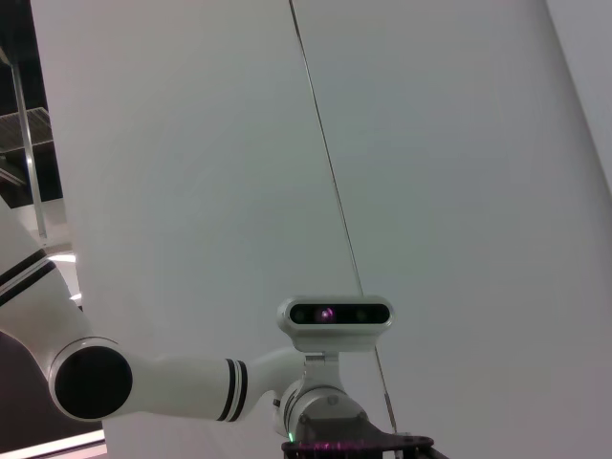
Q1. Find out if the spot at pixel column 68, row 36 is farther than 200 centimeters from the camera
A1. nope

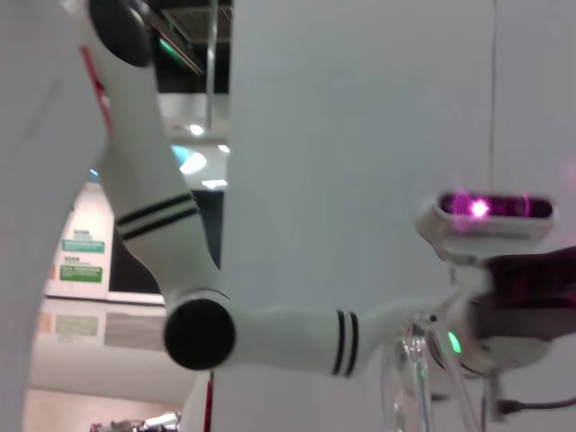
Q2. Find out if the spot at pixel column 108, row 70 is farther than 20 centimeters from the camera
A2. yep

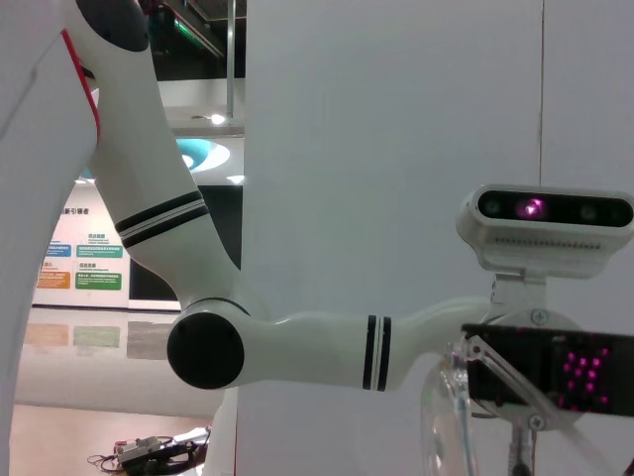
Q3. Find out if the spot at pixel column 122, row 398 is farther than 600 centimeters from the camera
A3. nope

